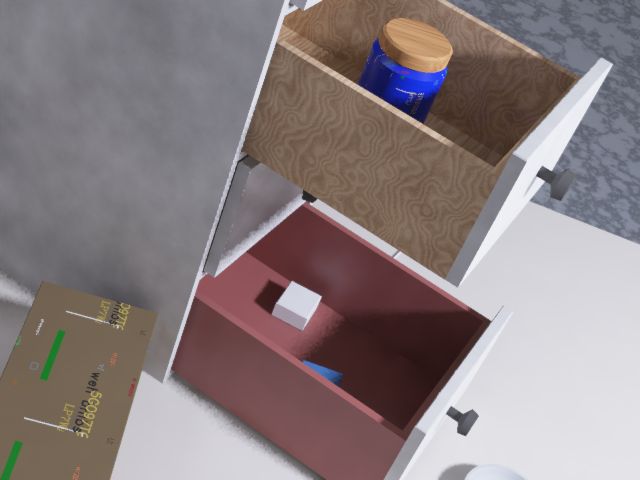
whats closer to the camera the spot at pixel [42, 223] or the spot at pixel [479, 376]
the spot at pixel [42, 223]

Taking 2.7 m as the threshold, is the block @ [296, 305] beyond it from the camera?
no

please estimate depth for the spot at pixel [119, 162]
about 0.92 m

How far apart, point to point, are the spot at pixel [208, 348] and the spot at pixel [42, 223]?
about 0.20 m

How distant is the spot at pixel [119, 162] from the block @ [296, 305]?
about 0.29 m

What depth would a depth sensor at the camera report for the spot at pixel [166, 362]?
about 1.01 m

